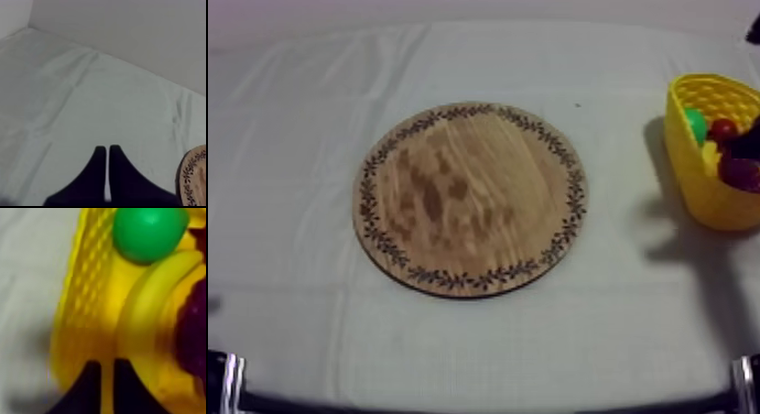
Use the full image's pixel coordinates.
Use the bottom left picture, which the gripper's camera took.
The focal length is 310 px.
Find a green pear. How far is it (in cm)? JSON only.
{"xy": [147, 228], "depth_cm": 23.6}
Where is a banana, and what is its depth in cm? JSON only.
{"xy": [151, 305], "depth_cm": 27.1}
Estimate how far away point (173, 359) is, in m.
0.274
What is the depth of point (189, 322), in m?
0.264
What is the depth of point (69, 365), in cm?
19.4
